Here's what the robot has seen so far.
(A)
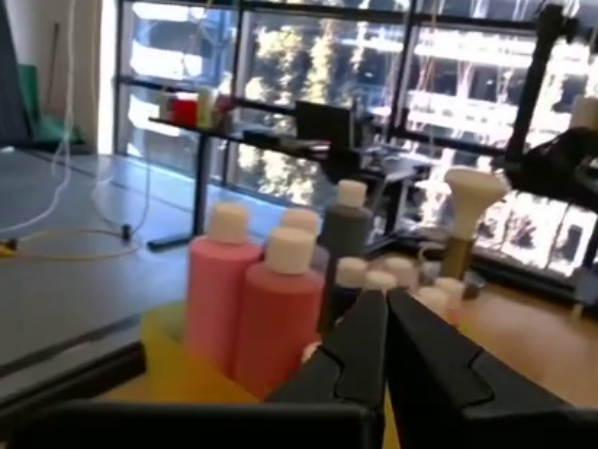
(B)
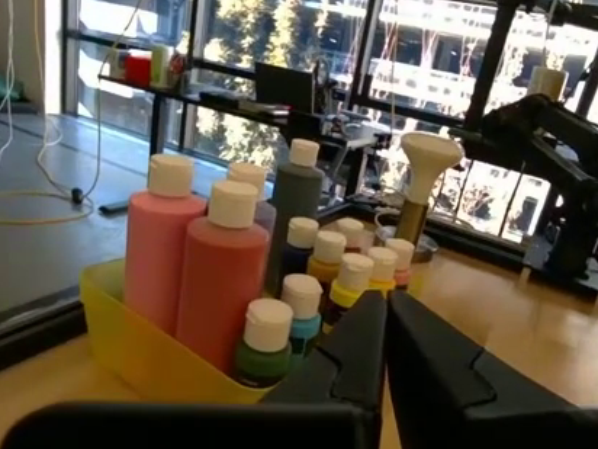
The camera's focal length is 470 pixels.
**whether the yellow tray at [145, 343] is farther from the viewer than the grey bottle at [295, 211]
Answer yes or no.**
No.

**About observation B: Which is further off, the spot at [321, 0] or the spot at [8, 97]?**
spot at [8, 97]

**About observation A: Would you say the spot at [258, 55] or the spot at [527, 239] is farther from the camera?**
spot at [258, 55]

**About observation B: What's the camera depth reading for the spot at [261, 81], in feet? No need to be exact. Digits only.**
8

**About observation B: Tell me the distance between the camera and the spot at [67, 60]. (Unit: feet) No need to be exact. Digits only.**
15

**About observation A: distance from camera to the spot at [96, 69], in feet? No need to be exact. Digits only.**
15

